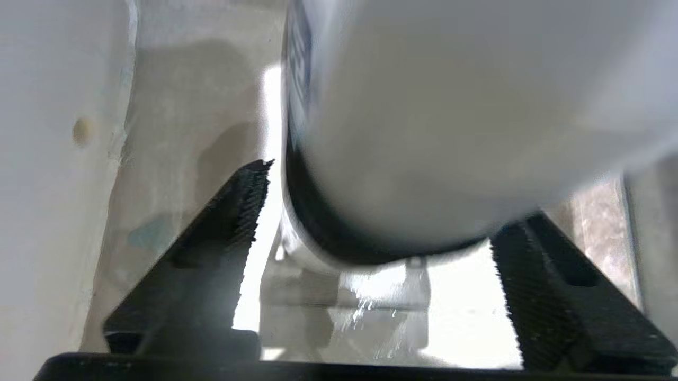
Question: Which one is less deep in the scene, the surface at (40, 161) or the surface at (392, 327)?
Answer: surface at (40, 161)

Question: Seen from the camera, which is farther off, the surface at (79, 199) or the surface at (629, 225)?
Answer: surface at (629, 225)

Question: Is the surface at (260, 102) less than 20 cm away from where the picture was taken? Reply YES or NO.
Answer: NO

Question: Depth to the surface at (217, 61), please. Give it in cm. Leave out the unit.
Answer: 27.8

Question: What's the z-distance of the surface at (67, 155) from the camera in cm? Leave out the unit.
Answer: 20.2

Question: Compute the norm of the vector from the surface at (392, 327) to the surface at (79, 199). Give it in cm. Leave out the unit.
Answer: 22.2

